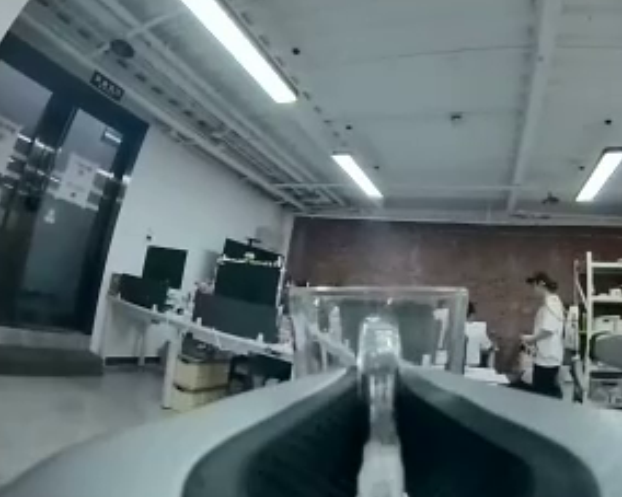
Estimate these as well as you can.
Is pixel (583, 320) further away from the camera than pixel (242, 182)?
no

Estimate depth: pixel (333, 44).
2.14 m, roughly.

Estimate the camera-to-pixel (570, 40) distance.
Around 1.46 m.

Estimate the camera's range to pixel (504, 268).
It's 4.14 m away.

